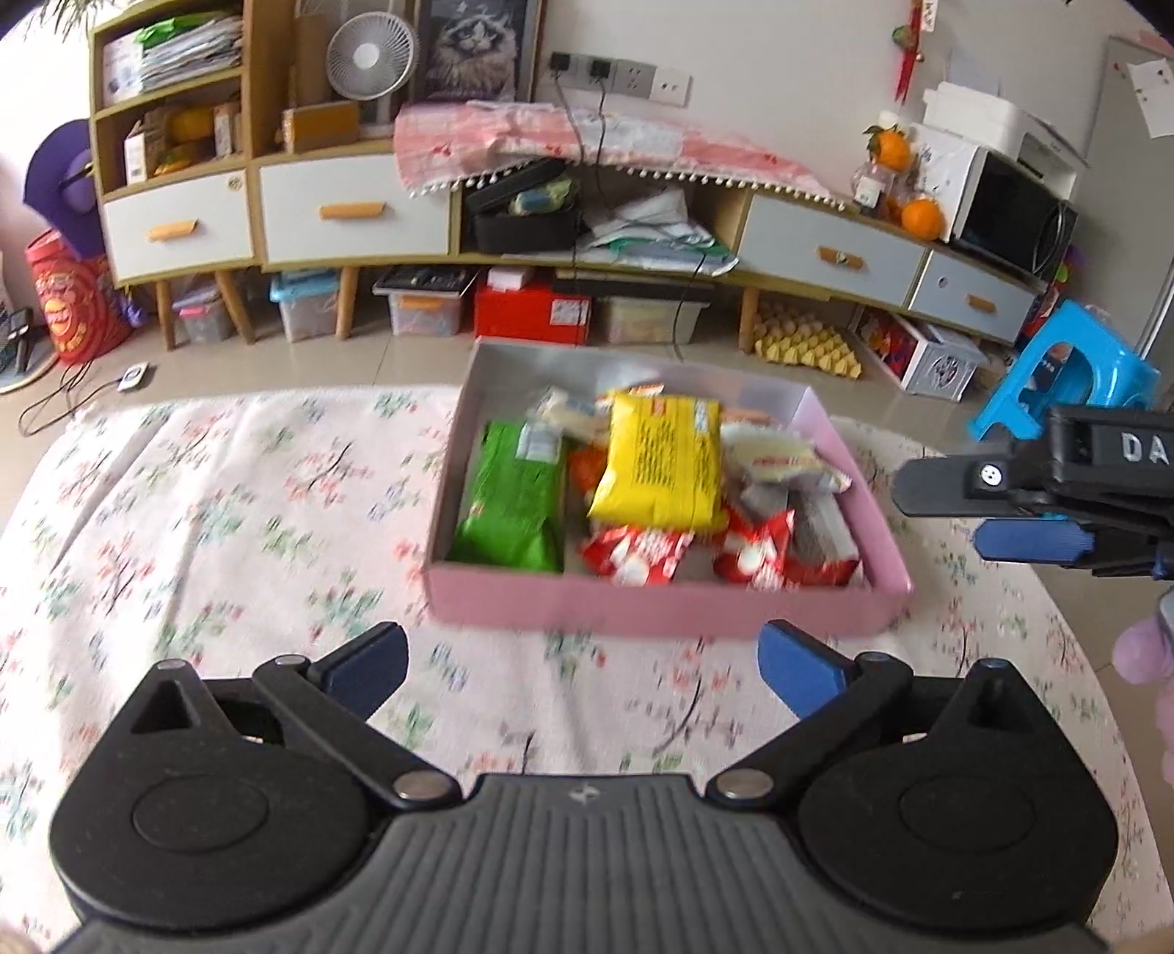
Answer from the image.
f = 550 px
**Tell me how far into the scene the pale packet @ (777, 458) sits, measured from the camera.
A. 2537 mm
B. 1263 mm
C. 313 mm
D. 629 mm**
C

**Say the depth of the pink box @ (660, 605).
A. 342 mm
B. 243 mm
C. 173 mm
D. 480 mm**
B

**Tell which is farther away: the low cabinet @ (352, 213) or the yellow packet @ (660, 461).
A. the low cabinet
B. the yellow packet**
A

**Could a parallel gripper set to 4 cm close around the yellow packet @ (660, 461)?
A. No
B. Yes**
A

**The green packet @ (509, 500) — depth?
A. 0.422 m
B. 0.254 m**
B

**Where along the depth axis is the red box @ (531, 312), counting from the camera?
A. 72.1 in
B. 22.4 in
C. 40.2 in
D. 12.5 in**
C

